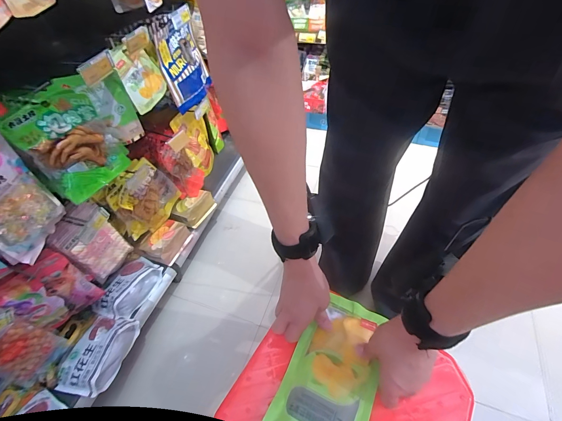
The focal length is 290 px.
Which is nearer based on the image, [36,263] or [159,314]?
[36,263]

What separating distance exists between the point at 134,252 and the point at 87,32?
2.266ft

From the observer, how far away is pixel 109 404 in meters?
0.82

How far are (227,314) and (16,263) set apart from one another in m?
0.60

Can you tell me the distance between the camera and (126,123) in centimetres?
78.1

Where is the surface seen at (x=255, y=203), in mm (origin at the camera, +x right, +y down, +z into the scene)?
(-114, -34, 1316)

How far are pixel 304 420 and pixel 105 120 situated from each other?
767 millimetres

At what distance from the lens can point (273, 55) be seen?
0.23m

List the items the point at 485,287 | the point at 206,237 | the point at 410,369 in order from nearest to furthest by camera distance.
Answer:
the point at 485,287 < the point at 410,369 < the point at 206,237

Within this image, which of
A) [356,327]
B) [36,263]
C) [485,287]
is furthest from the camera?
[36,263]

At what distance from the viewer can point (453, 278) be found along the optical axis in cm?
25.4

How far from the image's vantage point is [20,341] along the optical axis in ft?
2.14

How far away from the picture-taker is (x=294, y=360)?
417 millimetres

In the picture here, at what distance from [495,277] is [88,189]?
805 mm

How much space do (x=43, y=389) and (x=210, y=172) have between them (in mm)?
891

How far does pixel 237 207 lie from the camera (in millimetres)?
1317

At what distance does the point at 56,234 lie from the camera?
2.405 ft

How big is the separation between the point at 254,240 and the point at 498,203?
87.6 cm

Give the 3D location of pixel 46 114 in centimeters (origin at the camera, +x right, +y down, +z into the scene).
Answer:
(-49.2, -20.2, 60.9)

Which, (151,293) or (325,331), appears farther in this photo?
(151,293)

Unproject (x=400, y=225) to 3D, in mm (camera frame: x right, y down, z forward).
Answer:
(438, 56, 1069)

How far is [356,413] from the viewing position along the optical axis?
14.59 inches
